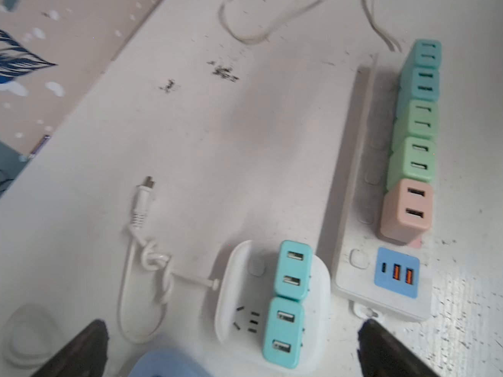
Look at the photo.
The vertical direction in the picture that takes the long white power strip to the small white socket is down.
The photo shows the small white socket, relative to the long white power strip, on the left.
